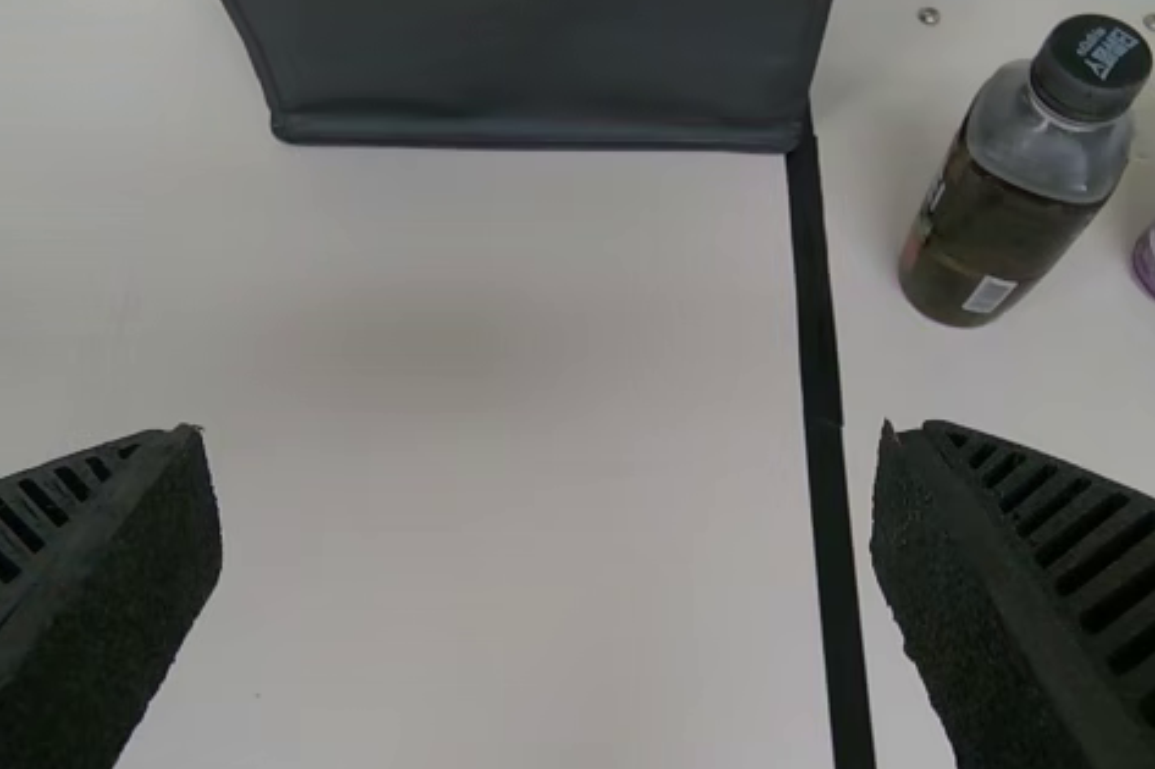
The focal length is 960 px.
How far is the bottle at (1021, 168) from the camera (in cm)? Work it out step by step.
True size ≈ 6.4 cm
Opposite edges: (959, 137), (1101, 208)
Size in pixels = √((1101 - 959)² + (208 - 137)²) = 159 px
Distance from the camera = focal length × true size / size in pixels = 960 × 6.4 / 159 = 38.6 cm
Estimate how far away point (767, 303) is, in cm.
50.2
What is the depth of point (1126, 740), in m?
0.067
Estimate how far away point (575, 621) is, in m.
0.430
